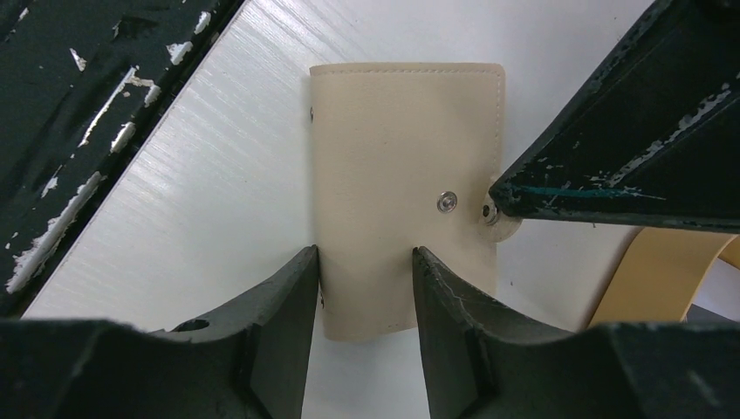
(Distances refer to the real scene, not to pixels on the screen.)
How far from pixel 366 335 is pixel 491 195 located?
0.244ft

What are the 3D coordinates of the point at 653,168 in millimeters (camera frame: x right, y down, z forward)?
(73, -11, 95)

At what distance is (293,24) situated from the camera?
0.14 metres

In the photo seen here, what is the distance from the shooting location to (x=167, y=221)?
13.4cm

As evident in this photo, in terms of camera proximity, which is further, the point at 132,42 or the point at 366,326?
the point at 366,326

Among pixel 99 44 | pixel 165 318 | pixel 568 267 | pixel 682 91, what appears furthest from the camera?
pixel 568 267

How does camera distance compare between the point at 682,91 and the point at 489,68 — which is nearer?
the point at 682,91

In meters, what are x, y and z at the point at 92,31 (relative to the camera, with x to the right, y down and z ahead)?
(-0.085, -0.055, 0.116)

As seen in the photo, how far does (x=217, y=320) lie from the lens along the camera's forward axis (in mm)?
77

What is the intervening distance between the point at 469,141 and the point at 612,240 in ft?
0.41

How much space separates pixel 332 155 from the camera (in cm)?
13.7

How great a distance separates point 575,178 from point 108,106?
147 millimetres

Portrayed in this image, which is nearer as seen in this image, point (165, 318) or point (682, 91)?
point (682, 91)

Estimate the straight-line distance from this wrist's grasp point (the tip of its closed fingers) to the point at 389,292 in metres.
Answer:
0.02

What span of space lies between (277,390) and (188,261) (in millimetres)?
80

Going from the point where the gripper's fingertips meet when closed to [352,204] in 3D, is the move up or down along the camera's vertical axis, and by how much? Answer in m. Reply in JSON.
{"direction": "up", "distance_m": 0.019}

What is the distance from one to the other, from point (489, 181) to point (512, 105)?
0.04 meters

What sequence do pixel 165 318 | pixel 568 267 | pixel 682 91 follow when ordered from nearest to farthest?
1. pixel 682 91
2. pixel 165 318
3. pixel 568 267

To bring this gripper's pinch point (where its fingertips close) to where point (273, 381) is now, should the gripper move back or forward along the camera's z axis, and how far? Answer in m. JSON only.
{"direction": "back", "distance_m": 0.076}

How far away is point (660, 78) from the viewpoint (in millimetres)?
91

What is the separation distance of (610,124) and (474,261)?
7.7 centimetres

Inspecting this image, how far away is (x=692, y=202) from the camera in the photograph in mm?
91

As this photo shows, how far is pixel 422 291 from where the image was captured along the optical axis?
0.11 meters

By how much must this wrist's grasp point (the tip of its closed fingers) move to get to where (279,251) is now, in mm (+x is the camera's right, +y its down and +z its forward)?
(-33, 0, 0)

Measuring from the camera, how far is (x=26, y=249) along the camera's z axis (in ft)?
0.40

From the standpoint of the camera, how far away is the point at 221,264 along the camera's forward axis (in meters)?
0.14

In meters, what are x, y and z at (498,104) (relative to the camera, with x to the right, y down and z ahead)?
(0.052, -0.042, 0.149)
